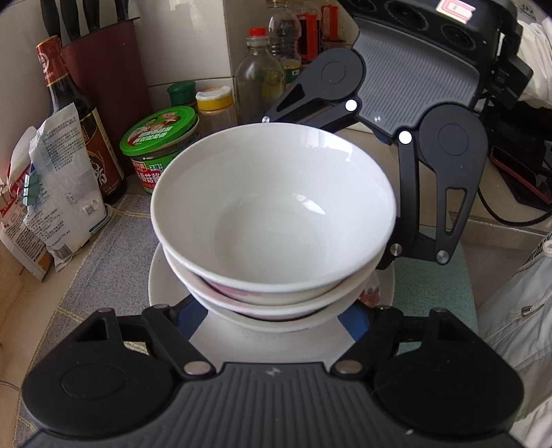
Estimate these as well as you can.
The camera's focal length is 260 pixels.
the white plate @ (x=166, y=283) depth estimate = 18.0 centimeters.
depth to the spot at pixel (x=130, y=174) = 33.3 centimeters.
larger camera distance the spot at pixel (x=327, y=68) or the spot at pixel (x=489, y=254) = The spot at pixel (x=489, y=254).
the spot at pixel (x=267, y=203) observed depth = 15.6 centimeters.
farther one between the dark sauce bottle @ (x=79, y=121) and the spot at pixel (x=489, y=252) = The spot at pixel (x=489, y=252).
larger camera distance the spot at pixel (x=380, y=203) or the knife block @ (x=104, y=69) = The knife block @ (x=104, y=69).
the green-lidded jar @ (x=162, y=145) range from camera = 24.9 centimeters.
